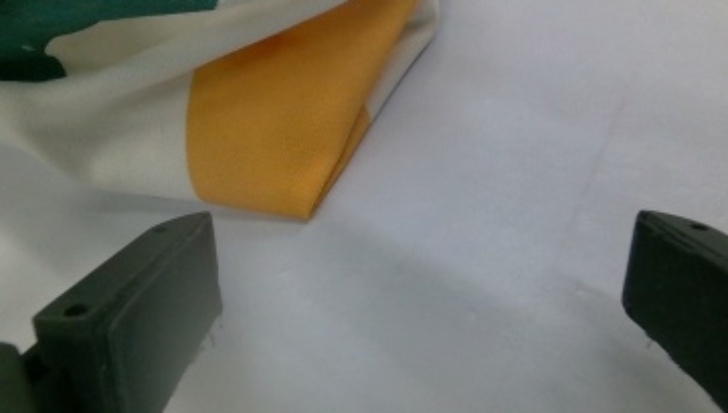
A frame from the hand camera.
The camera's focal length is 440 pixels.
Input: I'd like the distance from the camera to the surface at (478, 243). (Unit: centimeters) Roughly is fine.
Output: 13 centimetres.
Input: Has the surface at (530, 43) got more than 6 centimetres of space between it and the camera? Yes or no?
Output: Yes.
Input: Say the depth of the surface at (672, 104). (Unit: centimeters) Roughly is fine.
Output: 13 centimetres.
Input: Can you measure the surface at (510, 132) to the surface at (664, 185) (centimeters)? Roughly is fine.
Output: 5 centimetres.
